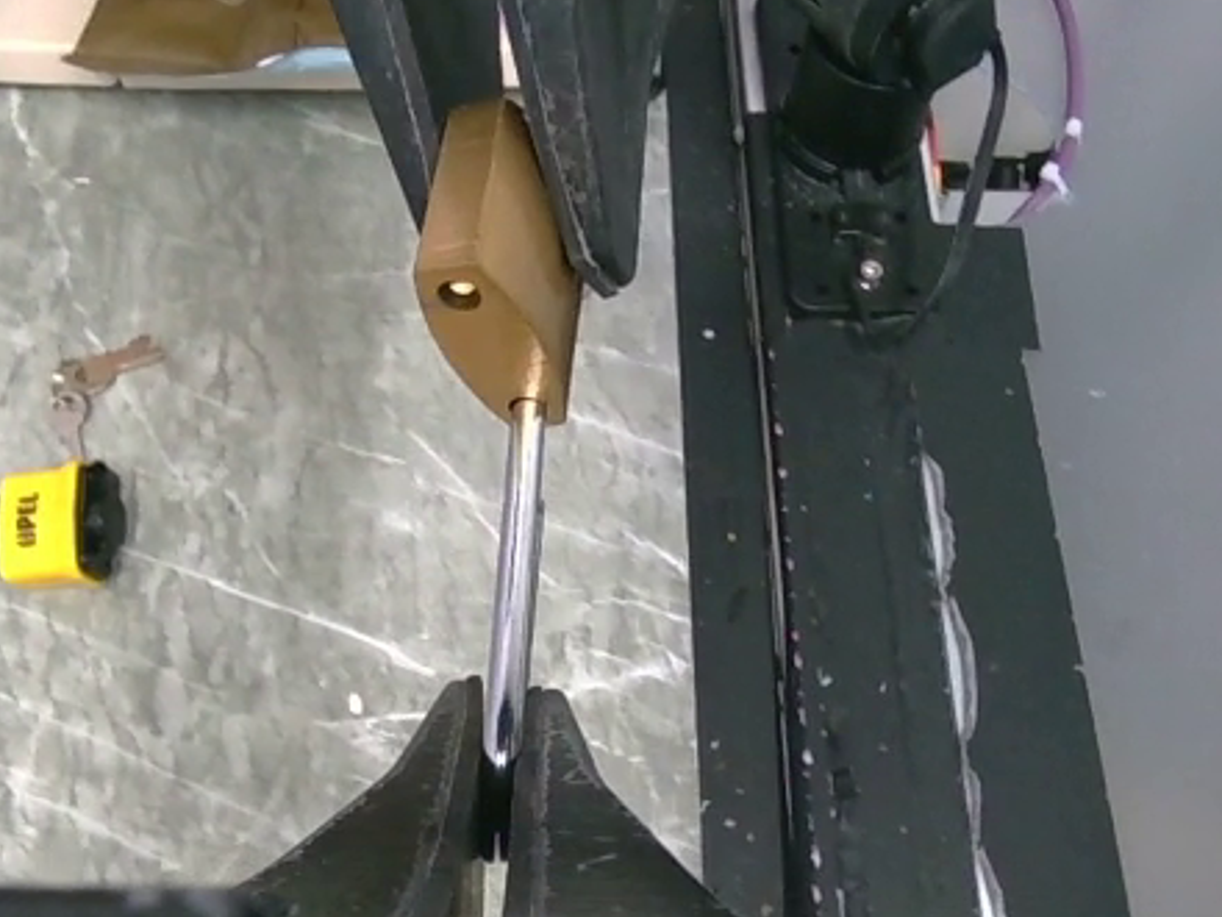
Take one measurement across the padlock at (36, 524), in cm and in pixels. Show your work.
Physical size ≈ 4.4 cm
Edge pixels: (36, 473), (36, 584)
Size in pixels = 584 - 473 = 111 px
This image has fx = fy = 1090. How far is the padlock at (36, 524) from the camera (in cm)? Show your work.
Depth = focal length * physical size / size in pixels = 1090 * 4.4 / 111 = 43.2 cm
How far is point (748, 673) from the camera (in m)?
0.437
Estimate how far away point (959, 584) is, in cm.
44.3
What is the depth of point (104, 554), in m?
0.432
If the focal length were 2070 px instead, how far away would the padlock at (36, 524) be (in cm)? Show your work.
Depth = focal length * physical size / size in pixels = 2070 * 4.4 / 111 = 82.1 cm
